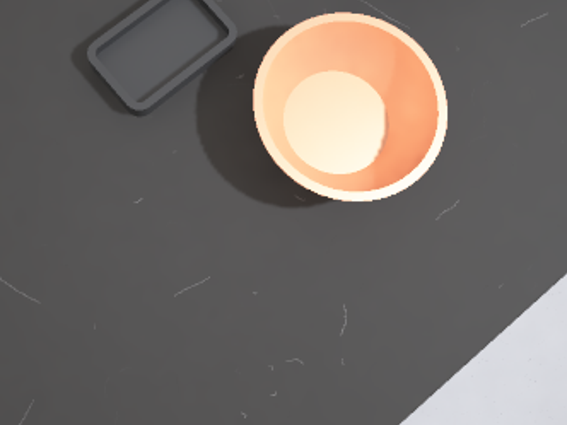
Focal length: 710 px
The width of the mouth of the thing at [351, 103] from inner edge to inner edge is 3.8 inches.
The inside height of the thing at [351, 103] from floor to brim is 1.3 inches.
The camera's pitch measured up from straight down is 14°.
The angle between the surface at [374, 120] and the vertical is 90°.
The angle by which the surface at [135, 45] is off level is 0°.
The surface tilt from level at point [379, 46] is 66°.
